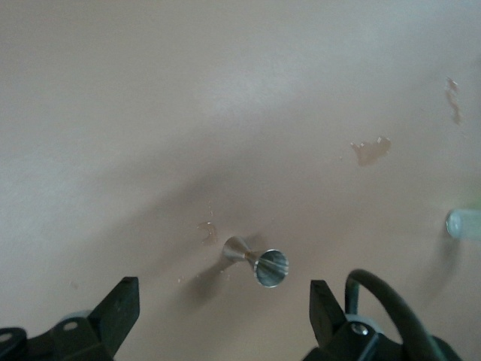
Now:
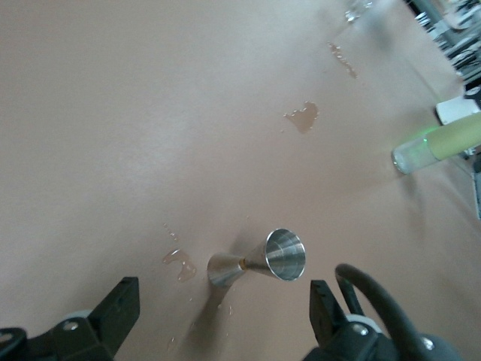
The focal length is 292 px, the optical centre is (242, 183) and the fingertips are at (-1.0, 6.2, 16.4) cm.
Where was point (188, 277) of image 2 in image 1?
[209, 243]
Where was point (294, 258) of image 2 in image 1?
[277, 273]
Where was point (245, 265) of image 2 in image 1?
[247, 257]
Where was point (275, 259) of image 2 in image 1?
[266, 266]
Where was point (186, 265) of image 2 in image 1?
[211, 235]
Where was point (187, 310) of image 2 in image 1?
[199, 265]
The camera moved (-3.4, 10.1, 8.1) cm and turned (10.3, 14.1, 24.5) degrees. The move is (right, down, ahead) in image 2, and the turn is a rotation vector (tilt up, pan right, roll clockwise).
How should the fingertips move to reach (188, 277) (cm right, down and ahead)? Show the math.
Same point in image 1: (209, 243)
Lens distortion: small
Corrected for the turn = (209, 243) rotated by (-10.3, -14.1, -24.5) degrees = (174, 329)
Disparity in y = 329 - 277 = 52 px
Pixels from centre = 329 - 183 = 146 px
Depth = (focal length * move down - pixels from centre * move ahead) / disparity = (292 * 10.1 - 146 * 8.1) / 52 = (2949.2 - 1182.6) / 52 = 1766.6 / 52 = 34.0 cm
Right of the camera = (x - centre x) * depth / focal length = (188 - 242) * 34.0 / 292 = -6.3 cm
Down from the camera = (y - centre y) * depth / focal length = (277 - 183) * 34.0 / 292 = 10.9 cm
From the fingertips = (right, down, depth) - fingertips = (-6.3, 10.9, 34.0) - (-1.0, 6.2, 16.4) = (-5.3, 4.7, 17.6) cm
Would closing now pinch that exact spot? no
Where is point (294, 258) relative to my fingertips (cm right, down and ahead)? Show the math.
Same point in image 1: (277, 273)
Lens distortion: small
Corrected for the turn = (277, 273) rotated by (-10.3, -14.1, -24.5) degrees = (255, 322)
Disparity in y = 322 - 258 = 64 px
Pixels from centre = 322 - 183 = 139 px
Depth = (focal length * move down - pixels from centre * move ahead) / disparity = (292 * 10.1 - 139 * 8.1) / 64 = (2949.2 - 1125.9) / 64 = 1823.3 / 64 = 28.5 cm
Right of the camera = (x - centre x) * depth / focal length = (294 - 242) * 28.5 / 292 = 5.1 cm
Down from the camera = (y - centre y) * depth / focal length = (258 - 183) * 28.5 / 292 = 7.3 cm
From the fingertips = (right, down, depth) - fingertips = (5.1, 7.3, 28.5) - (-1.0, 6.2, 16.4) = (6.1, 1.1, 12.1) cm
Would closing now pinch that exact spot? no
